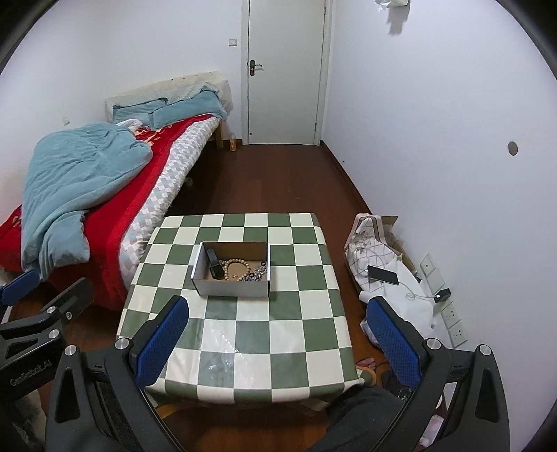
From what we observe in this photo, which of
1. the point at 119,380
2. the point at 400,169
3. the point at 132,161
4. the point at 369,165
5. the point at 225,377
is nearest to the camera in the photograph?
the point at 119,380

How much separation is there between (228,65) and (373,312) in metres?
2.442

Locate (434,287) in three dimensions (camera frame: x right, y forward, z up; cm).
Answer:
(68.1, 73.0, -22.0)

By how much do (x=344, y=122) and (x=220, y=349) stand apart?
6.287ft

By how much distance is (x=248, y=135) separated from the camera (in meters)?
2.273

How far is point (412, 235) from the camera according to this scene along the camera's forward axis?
912mm

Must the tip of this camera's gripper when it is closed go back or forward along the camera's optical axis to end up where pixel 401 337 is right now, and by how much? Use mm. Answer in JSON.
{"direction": "back", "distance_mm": 56}

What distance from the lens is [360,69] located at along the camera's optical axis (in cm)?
116.3

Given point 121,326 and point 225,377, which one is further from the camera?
point 121,326

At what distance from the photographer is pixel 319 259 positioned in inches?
23.29

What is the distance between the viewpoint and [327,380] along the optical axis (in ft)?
1.167

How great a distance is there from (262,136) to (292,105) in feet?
1.665

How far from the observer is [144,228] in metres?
0.661

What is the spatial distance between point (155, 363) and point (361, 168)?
64.50 inches

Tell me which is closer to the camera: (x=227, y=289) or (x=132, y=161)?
(x=227, y=289)

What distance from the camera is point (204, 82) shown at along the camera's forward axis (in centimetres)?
170.5

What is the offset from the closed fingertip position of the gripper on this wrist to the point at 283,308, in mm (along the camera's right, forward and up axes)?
(15, 352, -130)

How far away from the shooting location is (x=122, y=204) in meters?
0.672

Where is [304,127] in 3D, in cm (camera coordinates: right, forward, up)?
(31.3, 224.8, 125.8)

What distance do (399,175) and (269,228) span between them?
0.810 metres

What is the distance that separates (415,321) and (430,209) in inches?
19.18

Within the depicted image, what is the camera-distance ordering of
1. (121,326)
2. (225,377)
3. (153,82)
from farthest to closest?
(153,82) → (121,326) → (225,377)

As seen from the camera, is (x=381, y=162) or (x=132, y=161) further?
(x=381, y=162)

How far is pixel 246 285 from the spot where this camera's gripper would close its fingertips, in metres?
0.346

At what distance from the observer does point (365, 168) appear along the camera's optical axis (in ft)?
4.605

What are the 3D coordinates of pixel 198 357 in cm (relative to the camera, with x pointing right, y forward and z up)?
(-16.6, 37.9, -25.6)

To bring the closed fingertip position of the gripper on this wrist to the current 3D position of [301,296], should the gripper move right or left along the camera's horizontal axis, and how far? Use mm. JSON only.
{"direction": "right", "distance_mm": 58}
